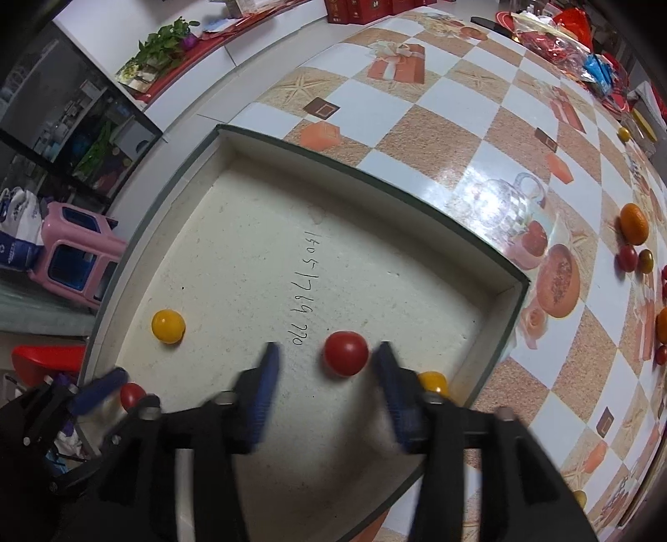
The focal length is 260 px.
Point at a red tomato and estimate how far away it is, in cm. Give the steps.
Position in the image: (346, 349)
Endpoints: (323, 353), (368, 353)
Apparent size = 368 - 323 = 45 px
Physical size ≈ 2.1 cm
Distance from the camera = focal length * physical size / apparent size = 260 * 2.1 / 45 = 12.1 cm
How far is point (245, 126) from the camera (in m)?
0.177
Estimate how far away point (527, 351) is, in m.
0.115
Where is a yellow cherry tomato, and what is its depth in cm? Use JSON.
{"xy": [167, 324], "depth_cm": 13.1}
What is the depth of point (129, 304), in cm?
15.1
